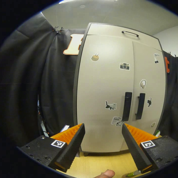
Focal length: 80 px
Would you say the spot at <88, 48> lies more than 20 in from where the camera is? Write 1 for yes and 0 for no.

0

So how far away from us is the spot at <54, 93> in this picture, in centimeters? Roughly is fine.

73 cm

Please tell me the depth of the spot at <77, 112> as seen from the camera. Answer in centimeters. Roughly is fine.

34 cm

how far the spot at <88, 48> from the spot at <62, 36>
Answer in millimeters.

682 mm

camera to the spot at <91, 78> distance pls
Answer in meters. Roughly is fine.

0.33 m

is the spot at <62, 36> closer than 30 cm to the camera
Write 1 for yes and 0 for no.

0

